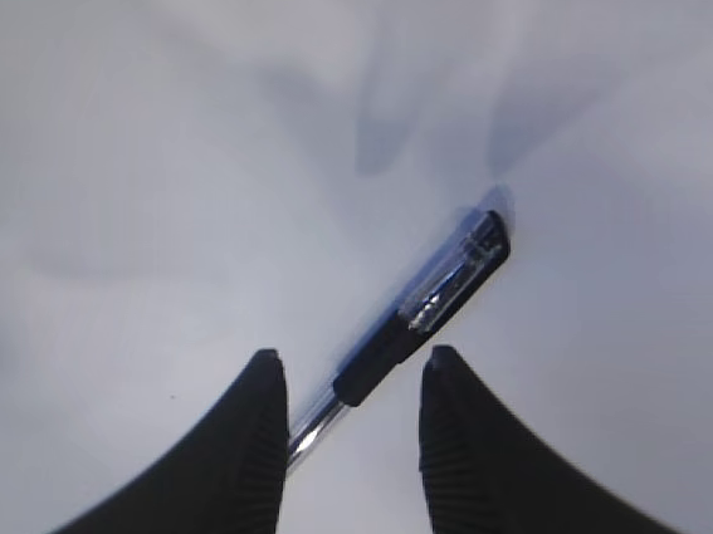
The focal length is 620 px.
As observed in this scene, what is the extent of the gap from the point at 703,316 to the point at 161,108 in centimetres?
15.6

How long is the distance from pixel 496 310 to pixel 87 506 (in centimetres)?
14.8

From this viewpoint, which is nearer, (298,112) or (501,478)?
(501,478)

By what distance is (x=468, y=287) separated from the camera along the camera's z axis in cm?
16.3

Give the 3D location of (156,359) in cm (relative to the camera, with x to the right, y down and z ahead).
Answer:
(-5.8, 2.7, 18.3)

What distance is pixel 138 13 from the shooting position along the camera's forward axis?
5.58 inches

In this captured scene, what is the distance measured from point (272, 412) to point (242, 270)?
0.077m

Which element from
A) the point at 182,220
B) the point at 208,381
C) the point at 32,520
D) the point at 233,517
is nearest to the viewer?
the point at 233,517

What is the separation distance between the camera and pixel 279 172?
0.517 feet

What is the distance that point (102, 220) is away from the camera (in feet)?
0.539

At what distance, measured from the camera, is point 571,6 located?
0.139 m

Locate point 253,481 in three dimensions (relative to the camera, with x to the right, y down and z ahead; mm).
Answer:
(-14, 29, 86)

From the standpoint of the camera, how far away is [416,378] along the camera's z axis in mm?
184

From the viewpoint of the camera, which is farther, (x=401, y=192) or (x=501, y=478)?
(x=401, y=192)

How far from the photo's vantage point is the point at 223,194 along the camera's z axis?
0.160 m

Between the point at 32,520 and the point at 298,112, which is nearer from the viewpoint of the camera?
the point at 298,112

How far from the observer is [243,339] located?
179 millimetres

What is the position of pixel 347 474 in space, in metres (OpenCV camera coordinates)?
(-0.003, 0.066, 0.201)

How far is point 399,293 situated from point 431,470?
0.227ft

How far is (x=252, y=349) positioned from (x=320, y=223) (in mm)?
45

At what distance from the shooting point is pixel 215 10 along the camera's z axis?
0.462 ft

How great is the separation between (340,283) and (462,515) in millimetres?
91

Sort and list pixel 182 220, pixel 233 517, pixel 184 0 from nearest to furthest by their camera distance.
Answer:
pixel 233 517 → pixel 184 0 → pixel 182 220
